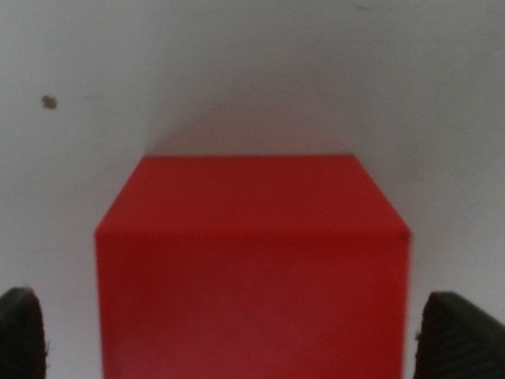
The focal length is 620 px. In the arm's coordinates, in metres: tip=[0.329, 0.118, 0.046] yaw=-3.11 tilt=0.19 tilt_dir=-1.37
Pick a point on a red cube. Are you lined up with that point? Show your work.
Red cube: at (251, 286)
Going straight down, the gripper lands at: (225, 340)
Offset right in the image ≈ 0.005 m
Offset up in the image ≈ 0.017 m
Image right, in the arm's axes = (cos(yaw), sin(yaw)) = (cos(-3.11), sin(-3.11)) = (-1.000, -0.032)
Image up, in the arm's axes = (-sin(yaw), cos(yaw)) = (0.032, -1.000)
Move = offset right × image right + offset up × image up = 0.005 × (-1.000, -0.032) + 0.017 × (0.032, -1.000) = (-0.004, -0.017) m
New position = tip + move = (0.329, 0.118) + (-0.004, -0.017) = (0.325, 0.101) m
Length of the move = √((-0.004)² + (-0.017)²) = 0.017 m
Lined up (within 0.02 m)? 0.017 < 0.02, so yes
